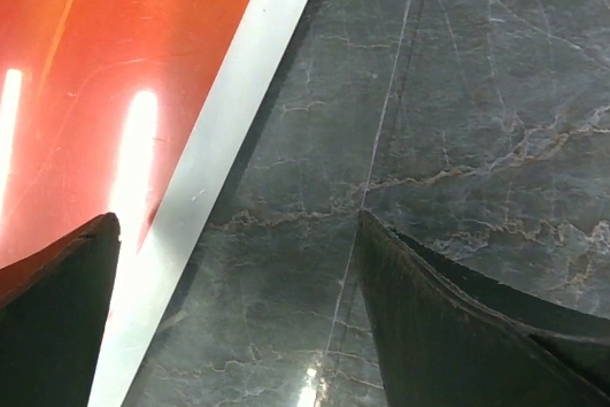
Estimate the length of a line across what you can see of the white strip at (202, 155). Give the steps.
Real span ~ 1.6 cm
Edges: (185, 147), (230, 168)
Span in the image = sqrt((230 - 185)**2 + (168 - 147)**2) = 50 px
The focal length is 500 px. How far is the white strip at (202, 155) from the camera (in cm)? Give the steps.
Distance = focal length * real span / span in the image = 500 * 1.6 / 50 = 16.0 cm
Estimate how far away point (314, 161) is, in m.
0.156
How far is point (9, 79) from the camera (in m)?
0.177
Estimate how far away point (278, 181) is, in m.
0.159
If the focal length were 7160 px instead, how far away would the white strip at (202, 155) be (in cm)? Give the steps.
Distance = focal length * real span / span in the image = 7160 * 1.6 / 50 = 229.1 cm
